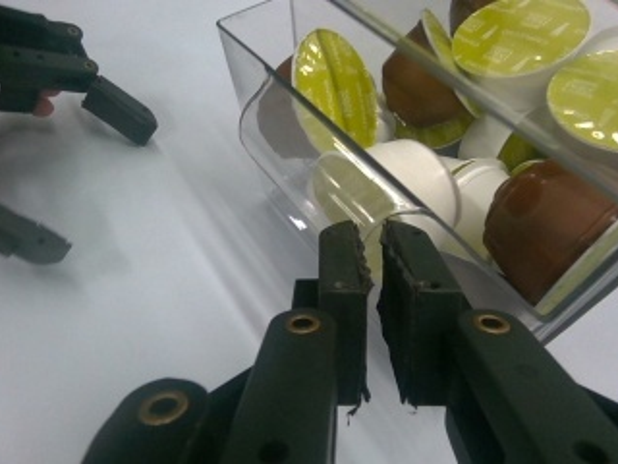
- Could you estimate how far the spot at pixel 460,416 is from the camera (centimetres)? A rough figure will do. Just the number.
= 7
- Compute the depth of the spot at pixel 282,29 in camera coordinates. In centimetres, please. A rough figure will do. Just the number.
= 17
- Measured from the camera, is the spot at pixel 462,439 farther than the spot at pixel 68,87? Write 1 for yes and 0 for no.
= 0
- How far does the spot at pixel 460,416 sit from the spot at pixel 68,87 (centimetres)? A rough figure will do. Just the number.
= 27
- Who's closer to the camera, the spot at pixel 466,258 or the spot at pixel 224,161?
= spot at pixel 466,258
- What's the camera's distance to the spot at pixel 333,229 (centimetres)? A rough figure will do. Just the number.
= 11
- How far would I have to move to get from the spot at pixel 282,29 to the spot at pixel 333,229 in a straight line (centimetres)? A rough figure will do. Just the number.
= 11
